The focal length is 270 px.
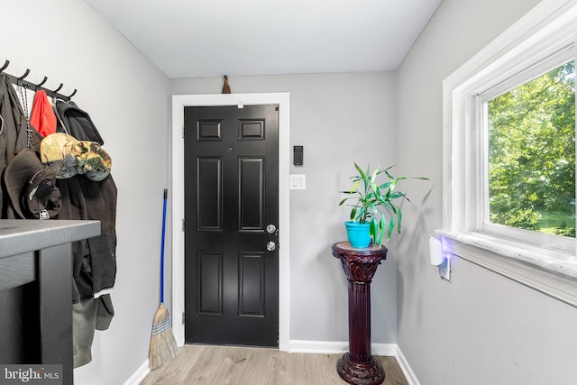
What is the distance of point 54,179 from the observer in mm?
959

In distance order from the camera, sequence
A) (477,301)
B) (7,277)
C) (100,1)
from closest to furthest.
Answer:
(7,277)
(477,301)
(100,1)

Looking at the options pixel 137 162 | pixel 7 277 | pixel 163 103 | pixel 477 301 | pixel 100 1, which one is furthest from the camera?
pixel 163 103

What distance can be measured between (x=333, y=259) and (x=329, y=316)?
49 centimetres

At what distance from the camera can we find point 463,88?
134cm

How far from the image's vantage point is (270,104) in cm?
235

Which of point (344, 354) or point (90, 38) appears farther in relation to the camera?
point (344, 354)

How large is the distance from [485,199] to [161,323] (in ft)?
7.77

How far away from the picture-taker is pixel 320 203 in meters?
2.32

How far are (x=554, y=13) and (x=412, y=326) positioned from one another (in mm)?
1862

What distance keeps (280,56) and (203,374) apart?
7.98 ft

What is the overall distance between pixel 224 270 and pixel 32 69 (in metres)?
1.79

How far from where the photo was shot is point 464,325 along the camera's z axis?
1275 millimetres

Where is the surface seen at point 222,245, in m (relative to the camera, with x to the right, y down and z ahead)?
(-0.58, 0.46, 2.38)

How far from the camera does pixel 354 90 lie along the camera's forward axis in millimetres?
2316

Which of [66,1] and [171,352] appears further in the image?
[171,352]

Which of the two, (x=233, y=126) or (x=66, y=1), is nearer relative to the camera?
(x=66, y=1)

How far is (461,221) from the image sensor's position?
1376 millimetres

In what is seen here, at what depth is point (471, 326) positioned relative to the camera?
1225 mm

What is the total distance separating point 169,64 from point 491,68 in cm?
214

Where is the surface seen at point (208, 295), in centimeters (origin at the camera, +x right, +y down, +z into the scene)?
(-70, 90, 239)

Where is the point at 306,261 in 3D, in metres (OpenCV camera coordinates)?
(0.15, 0.59, 2.34)

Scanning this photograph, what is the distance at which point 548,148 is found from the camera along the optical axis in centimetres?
95
